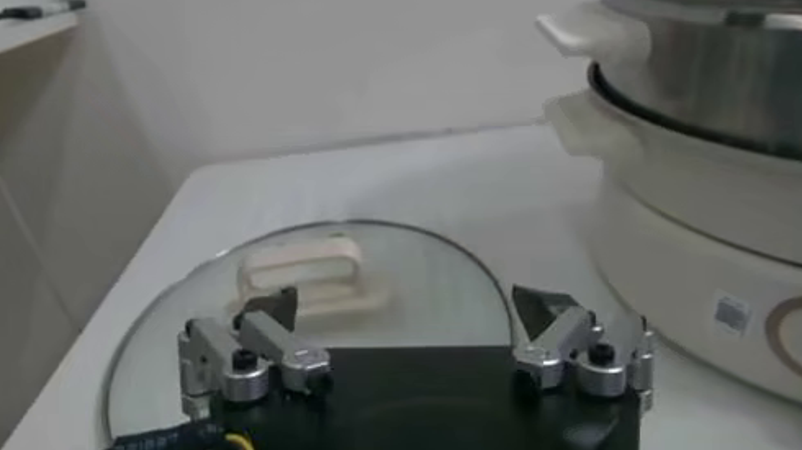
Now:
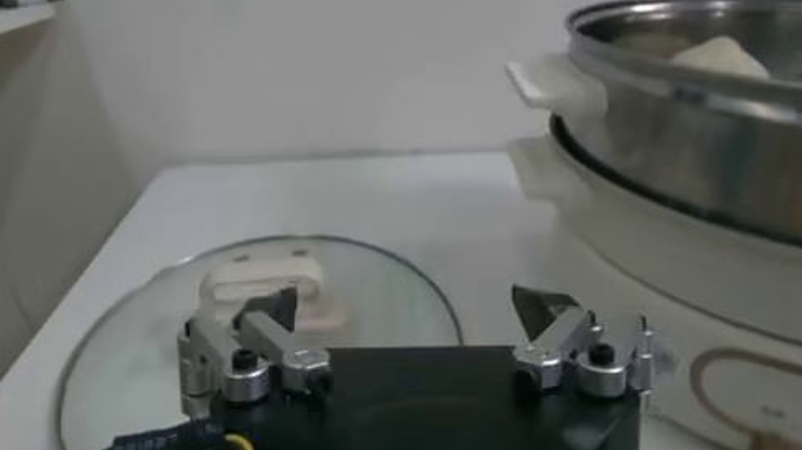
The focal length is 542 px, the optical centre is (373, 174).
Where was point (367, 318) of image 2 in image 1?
[410, 297]
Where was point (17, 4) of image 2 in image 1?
[41, 14]
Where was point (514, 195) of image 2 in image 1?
[559, 159]
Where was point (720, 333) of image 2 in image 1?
[800, 281]
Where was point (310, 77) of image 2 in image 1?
[334, 63]
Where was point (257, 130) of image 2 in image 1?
[285, 121]
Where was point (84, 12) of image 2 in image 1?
[107, 17]
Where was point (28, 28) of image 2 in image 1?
[54, 37]
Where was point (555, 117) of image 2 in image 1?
[594, 67]
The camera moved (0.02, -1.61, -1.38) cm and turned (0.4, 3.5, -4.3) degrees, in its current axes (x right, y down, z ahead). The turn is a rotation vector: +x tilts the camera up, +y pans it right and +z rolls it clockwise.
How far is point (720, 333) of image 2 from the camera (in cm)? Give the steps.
Match in image 1: (800, 281)
Lens distortion: small
With the camera's turn undone = (800, 281) rotated by (-0.4, -3.5, 4.3) degrees = (741, 309)
Shift in y = 309 − 333 = -24 px
Pixels from centre = 309 − 174 = 135 px
Depth = (focal length × move down − pixels from centre × move ahead) / shift = (542 × (-1.61) − 135 × (-1.38)) / (-24) = (-872.62 − (-186.3)) / (-24) = -686.32 / (-24) = 28.6 cm
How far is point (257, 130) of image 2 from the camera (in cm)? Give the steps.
Match in image 1: (285, 121)
Lens distortion: small
With the camera's turn undone = (285, 121) rotated by (-0.4, -3.5, 4.3) degrees = (255, 116)
Shift in y = 116 − 130 = -14 px
Pixels from centre = 116 − 174 = -58 px
Depth = (focal length × move down − pixels from centre × move ahead) / shift = (542 × (-1.61) − (-58) × (-1.38)) / (-14) = (-872.62 − 80.04) / (-14) = -952.66 / (-14) = 68.0 cm
